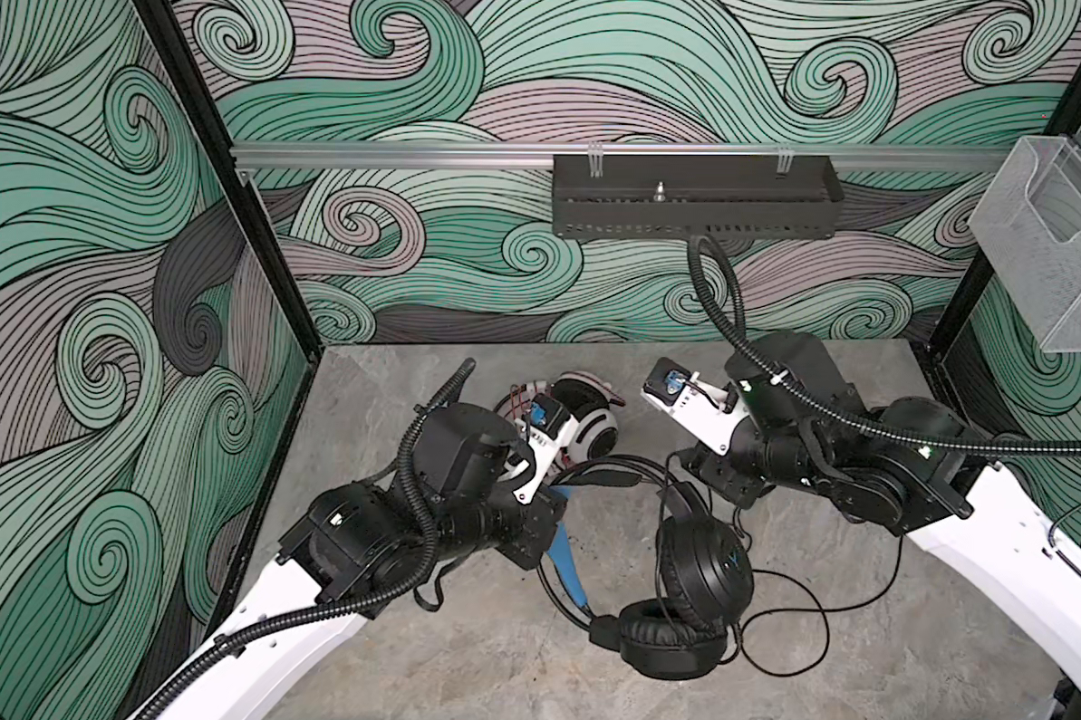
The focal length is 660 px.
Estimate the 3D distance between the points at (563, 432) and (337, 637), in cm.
25.0
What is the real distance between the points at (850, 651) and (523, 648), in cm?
43.6
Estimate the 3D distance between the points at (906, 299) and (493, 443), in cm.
101.2
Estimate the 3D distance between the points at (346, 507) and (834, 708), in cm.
68.1
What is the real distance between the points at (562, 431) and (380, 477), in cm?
16.9
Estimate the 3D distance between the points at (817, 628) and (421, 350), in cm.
83.0
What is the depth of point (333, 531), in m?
0.44
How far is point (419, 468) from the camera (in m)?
0.48
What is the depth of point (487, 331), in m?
1.26
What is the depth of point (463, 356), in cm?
124.2
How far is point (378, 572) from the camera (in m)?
0.43
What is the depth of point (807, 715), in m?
0.83
